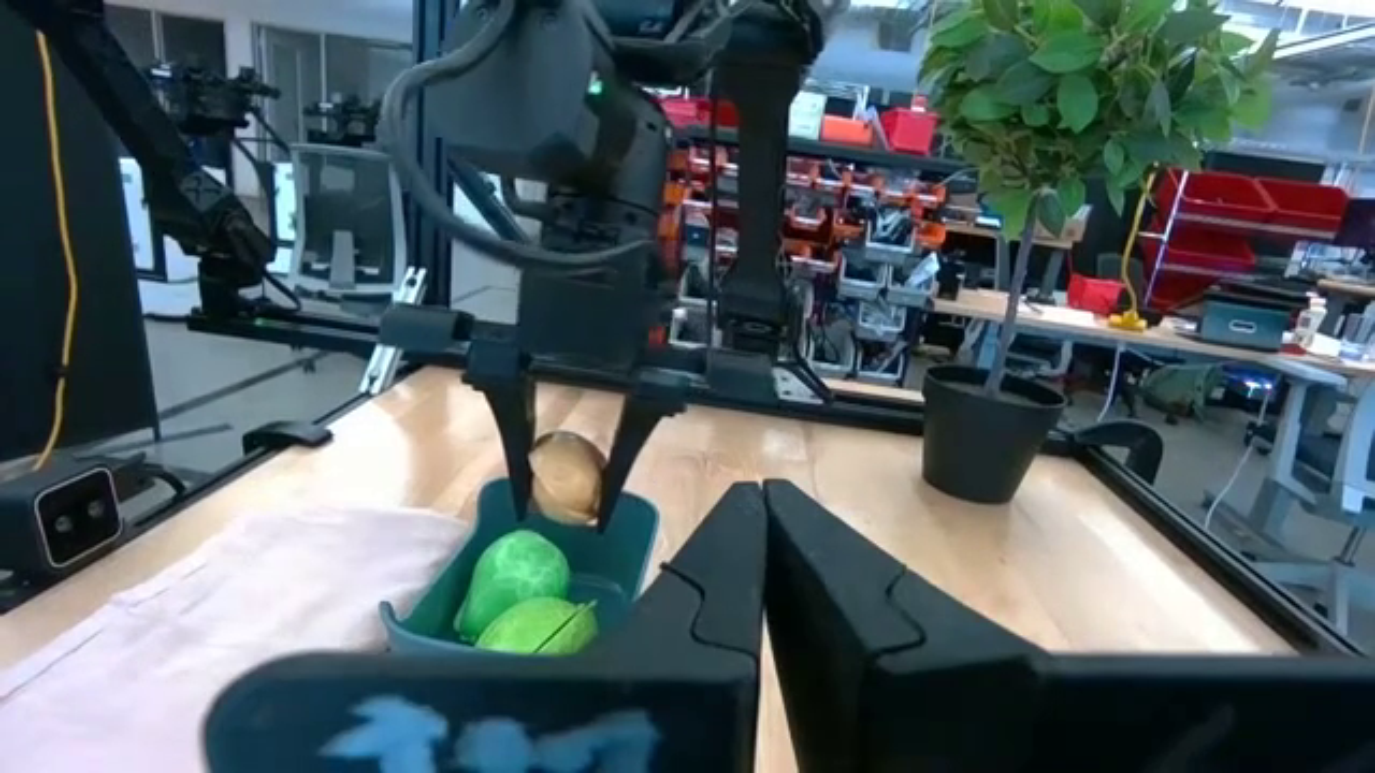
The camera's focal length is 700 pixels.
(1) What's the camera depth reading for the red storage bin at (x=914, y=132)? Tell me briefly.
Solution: The depth is 215.4 cm.
